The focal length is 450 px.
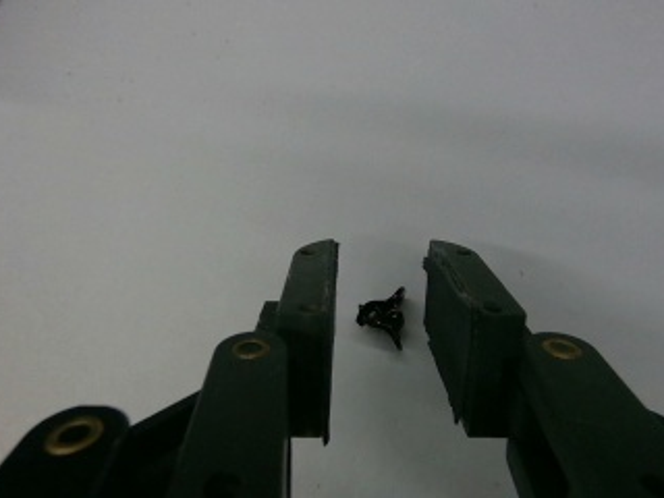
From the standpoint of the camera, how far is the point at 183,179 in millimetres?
155

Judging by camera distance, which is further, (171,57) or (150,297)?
(171,57)

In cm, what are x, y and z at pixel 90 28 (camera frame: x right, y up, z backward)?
(-10.0, 9.2, -18.8)

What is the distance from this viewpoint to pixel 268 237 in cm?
14.1

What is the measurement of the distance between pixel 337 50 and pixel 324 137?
34 mm

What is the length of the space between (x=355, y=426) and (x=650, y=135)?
114 mm

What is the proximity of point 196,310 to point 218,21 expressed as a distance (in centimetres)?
11.0

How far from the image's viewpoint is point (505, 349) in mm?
69

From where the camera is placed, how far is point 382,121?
0.143 metres

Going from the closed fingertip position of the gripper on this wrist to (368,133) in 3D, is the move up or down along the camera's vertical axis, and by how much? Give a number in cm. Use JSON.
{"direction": "up", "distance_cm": 4.3}

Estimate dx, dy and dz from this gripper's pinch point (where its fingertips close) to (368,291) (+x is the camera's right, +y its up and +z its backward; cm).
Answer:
(-0.1, -0.6, -1.7)

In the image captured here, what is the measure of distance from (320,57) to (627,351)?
12.9 centimetres

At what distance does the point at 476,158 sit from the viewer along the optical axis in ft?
0.434

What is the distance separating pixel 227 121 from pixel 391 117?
5.7cm

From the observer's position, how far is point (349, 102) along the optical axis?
0.486 ft

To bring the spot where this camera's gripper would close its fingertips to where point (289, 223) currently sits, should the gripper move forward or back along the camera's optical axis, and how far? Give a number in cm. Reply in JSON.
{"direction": "forward", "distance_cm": 2.9}

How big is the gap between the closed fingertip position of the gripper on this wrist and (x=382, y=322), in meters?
0.015

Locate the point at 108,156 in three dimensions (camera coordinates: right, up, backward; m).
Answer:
(-0.081, 0.034, -0.166)

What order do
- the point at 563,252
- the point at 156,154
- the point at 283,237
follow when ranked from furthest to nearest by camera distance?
the point at 156,154 > the point at 283,237 > the point at 563,252

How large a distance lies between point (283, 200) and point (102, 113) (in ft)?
0.281

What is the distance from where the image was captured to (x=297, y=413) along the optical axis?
0.220 ft

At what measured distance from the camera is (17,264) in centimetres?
16.2

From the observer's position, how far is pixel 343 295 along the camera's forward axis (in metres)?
0.130

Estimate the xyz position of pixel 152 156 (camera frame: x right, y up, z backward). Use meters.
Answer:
(-0.064, 0.033, -0.161)

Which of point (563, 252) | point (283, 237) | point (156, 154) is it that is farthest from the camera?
point (156, 154)

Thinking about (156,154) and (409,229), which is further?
(156,154)

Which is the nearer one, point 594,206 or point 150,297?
point 594,206
